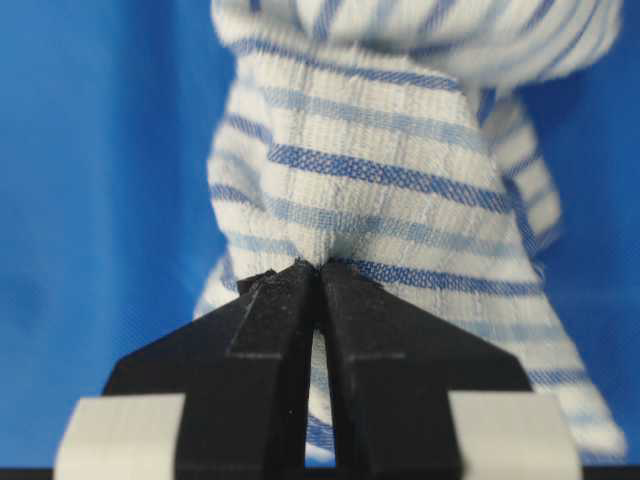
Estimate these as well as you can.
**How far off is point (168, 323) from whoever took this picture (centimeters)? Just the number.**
23.8

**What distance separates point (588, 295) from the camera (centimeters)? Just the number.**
23.6

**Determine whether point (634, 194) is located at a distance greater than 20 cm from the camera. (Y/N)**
Y

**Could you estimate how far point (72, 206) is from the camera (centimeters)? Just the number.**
24.2

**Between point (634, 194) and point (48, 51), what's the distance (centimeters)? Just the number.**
22.4

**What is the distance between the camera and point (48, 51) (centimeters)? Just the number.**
24.3

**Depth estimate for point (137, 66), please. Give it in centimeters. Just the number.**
24.3

